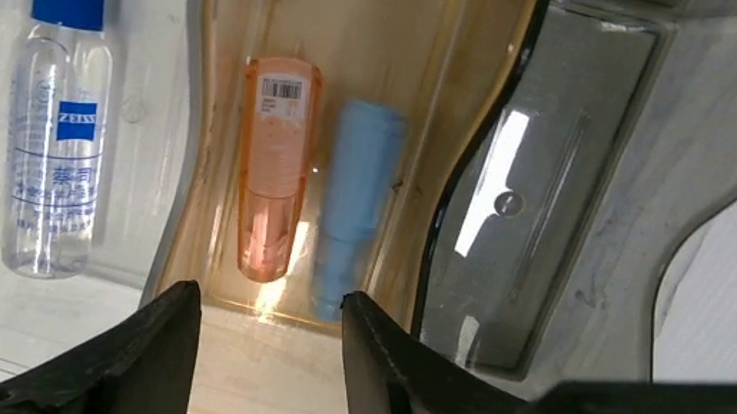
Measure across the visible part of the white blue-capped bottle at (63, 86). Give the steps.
Actual size ~ 3.0 cm
Endpoints: (13, 82), (108, 91)
Size in the image = sqrt((108 - 13)**2 + (91 - 82)**2) = 95 px
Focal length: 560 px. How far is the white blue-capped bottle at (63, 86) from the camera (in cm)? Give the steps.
Distance from the camera = focal length * actual size / size in the image = 560 * 3.0 / 95 = 17.7 cm
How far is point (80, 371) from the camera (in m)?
0.087
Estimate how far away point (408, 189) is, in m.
0.214
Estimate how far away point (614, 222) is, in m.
0.212
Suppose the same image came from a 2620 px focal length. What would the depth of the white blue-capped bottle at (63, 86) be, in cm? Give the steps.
Distance from the camera = focal length * actual size / size in the image = 2620 * 3.0 / 95 = 82.7 cm
